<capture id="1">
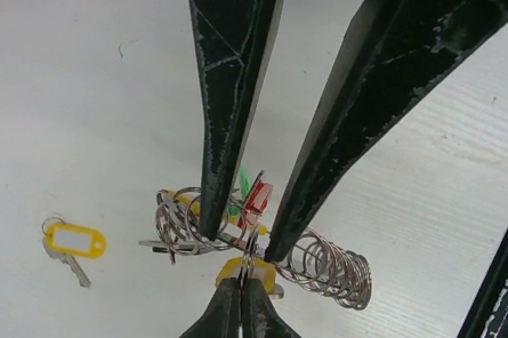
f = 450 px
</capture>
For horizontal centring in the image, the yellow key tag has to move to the right.
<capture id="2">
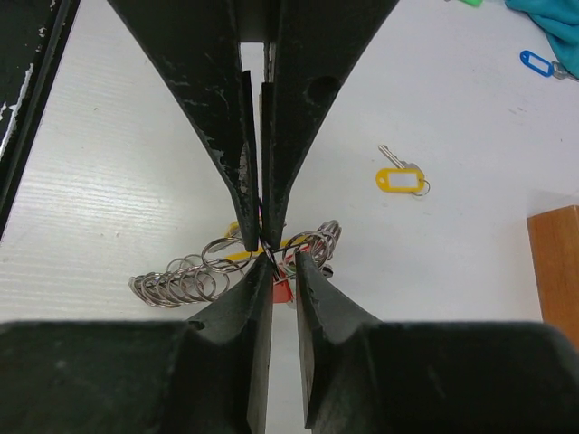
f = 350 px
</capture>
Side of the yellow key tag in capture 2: right.
